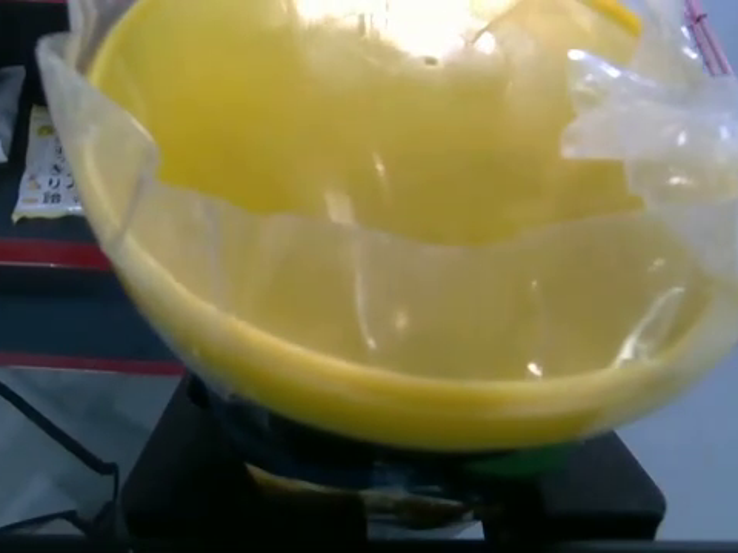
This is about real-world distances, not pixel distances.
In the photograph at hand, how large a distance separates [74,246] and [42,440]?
0.588 meters

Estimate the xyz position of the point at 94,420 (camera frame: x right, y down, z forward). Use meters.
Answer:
(-0.582, 0.306, 1.021)

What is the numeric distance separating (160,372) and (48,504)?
0.336 m

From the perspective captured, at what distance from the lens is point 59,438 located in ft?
3.287

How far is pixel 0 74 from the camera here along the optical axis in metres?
0.727

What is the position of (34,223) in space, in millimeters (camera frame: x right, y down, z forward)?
(-463, -73, 658)

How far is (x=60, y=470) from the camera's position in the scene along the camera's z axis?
0.983 metres

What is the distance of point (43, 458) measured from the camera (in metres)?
0.987

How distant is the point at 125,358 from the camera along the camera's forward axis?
0.991m

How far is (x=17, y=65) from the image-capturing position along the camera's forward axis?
2.423 ft

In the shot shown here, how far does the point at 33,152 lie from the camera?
0.677 m

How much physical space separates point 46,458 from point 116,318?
0.322 m

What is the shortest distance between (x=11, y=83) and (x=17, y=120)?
2.46 inches

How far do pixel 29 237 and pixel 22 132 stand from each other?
178 millimetres

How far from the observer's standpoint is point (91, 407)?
3.376 ft

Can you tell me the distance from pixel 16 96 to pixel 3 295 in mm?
486

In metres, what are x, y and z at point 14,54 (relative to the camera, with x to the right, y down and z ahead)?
(-0.541, -0.340, 0.722)

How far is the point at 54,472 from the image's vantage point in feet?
3.219
